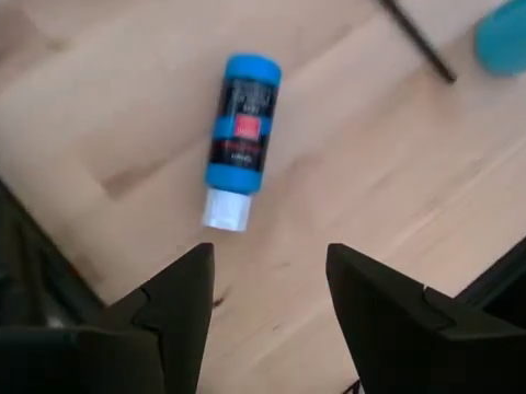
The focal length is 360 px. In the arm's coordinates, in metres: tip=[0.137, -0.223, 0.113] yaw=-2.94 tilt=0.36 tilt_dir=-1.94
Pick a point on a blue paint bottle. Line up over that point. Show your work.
Blue paint bottle: at (240, 140)
Spot straight below the gripper: (224, 225)
Gap right in the picture ≈ 0.008 m
Gap up in the picture ≈ 0.047 m
Picture right, in the arm's axes = (cos(yaw), sin(yaw)) = (cos(-2.94), sin(-2.94)) = (-0.980, -0.200)
Picture up, in the arm's axes = (-sin(yaw), cos(yaw)) = (0.200, -0.980)
Move = gap right · picture right + gap up · picture up = 0.008 · (-0.980, -0.200) + 0.047 · (0.200, -0.980) = (0.002, -0.048) m
Target = tip + move = (0.137, -0.223) + (0.002, -0.048) = (0.139, -0.271) m
Distance to move = √(0.002² + (-0.048)²) = 0.048 m
Lined up to begin with (within 0.02 m)? 0.048 ≥ 0.02, so no
